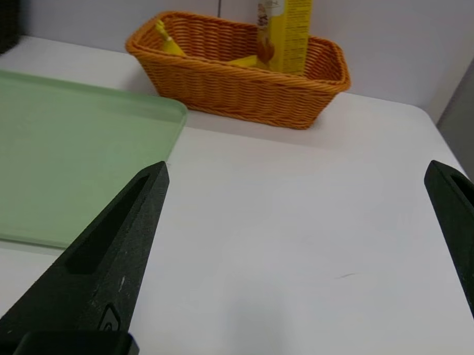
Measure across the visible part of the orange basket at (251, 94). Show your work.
True span ≈ 26.7 cm
Edge pixels: (126, 48), (342, 90)
Span in pixels = √((342 − 126)² + (90 − 48)²) = 220 px
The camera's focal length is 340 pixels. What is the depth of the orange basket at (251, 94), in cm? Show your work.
Depth = focal length × true span ÷ span in pixels = 340 × 26.7 ÷ 220 = 41.3 cm
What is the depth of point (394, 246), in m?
0.347
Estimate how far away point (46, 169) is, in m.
0.345
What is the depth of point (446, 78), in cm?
59.9
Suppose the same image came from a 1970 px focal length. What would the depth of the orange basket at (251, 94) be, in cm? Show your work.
Depth = focal length × true span ÷ span in pixels = 1970 × 26.7 ÷ 220 = 239.1 cm
